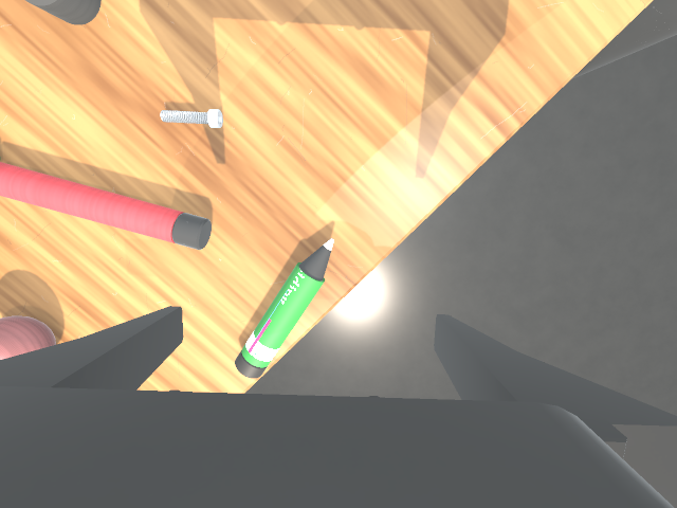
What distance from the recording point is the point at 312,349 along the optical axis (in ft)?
3.820

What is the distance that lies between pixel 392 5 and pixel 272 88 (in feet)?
0.234

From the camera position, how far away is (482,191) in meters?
1.028

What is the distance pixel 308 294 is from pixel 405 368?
41.59 inches

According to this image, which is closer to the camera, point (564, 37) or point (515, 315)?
point (564, 37)

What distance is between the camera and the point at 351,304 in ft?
3.685

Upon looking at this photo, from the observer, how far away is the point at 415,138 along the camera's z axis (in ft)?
0.621

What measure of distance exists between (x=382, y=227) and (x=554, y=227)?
1.034m

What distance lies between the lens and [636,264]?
1.053 metres

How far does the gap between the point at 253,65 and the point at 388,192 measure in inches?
3.77

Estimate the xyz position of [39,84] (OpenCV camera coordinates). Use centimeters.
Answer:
(-15.9, -9.0, 19.2)

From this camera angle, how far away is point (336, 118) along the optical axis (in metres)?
0.189

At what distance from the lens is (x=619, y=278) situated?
1.066 m

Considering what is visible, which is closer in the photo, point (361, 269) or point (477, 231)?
point (361, 269)

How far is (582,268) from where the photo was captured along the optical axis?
106.4 centimetres

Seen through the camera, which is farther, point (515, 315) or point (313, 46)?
point (515, 315)

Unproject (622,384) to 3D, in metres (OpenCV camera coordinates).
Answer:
(0.898, 0.413, 1.140)
